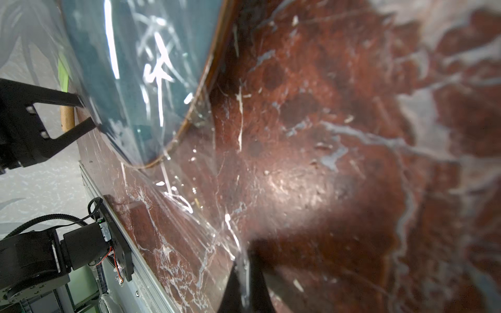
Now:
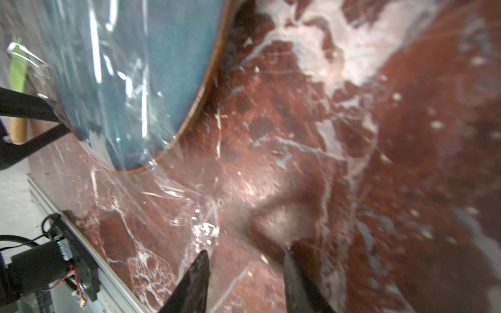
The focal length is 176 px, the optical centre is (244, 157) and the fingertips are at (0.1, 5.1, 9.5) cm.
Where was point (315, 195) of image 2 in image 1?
[385, 213]
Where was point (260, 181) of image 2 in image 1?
[295, 184]
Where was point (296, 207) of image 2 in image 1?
[350, 226]
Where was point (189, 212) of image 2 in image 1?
[206, 214]
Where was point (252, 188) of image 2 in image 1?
[283, 192]
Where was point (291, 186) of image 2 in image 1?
[344, 195]
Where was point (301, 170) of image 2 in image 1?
[363, 173]
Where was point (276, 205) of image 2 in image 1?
[319, 220]
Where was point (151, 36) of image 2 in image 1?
out of view
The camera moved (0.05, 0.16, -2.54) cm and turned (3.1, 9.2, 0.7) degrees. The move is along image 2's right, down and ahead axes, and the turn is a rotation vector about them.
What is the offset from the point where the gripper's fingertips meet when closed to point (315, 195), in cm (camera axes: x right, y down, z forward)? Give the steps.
In image 1: (385, 213)
Lens distortion: small
With the camera's turn undone = (385, 213) rotated by (-3.1, -9.2, -0.7) degrees = (346, 216)
Shift in x = 346 - 315 = 31 px
Pixels from centre = 346 - 244 = 102 px
Depth = (focal length · move right - pixels from centre · move ahead) / shift = (176 · 0.05 - 102 · (-2.54)) / 31 = (8.8 - (-259.08)) / 31 = 267.88 / 31 = 8.6 cm
Right of the camera ≈ 3.5 cm
Down from the camera ≈ 1.7 cm
From the fingertips = (right, down, depth) - fingertips = (3.5, 1.7, 8.6) - (0.1, 5.1, 9.5) = (3.4, -3.4, -0.9) cm
Between the fingers? no
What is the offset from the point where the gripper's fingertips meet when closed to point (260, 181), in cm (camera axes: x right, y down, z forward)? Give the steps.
In image 1: (295, 184)
Lens distortion: small
With the camera's turn undone = (295, 184) rotated by (-3.1, -9.2, -0.7) degrees = (266, 192)
Shift in y = 192 - 181 = 11 px
Pixels from centre = 192 - 157 = 35 px
Depth = (focal length · move down - pixels from centre · move ahead) / shift = (176 · 0.16 - 35 · (-2.54)) / 11 = (28.16 - (-88.9)) / 11 = 117.06 / 11 = 10.6 cm
Right of the camera = (x - centre x) · depth / focal length = (260 - 244) · 10.6 / 176 = 1.0 cm
Down from the camera = (y - centre y) · depth / focal length = (181 - 157) · 10.6 / 176 = 1.4 cm
From the fingertips = (right, down, depth) - fingertips = (1.0, 1.4, 10.6) - (0.1, 5.1, 9.5) = (0.9, -3.7, 1.1) cm
Between the fingers? no
